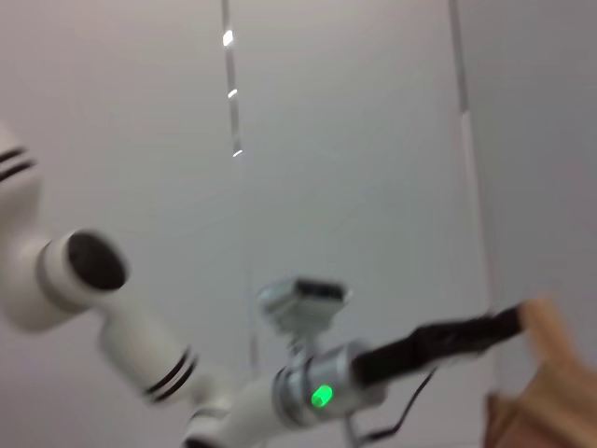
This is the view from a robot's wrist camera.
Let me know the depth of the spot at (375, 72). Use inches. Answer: Roughly 38.8 in.
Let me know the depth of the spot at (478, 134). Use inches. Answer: Roughly 38.5 in.
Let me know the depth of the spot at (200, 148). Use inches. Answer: Roughly 36.1 in.
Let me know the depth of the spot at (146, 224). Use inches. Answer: Roughly 34.9 in.
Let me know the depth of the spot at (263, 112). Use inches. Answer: Roughly 37.1 in.
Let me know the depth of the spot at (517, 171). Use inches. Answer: Roughly 34.8 in.
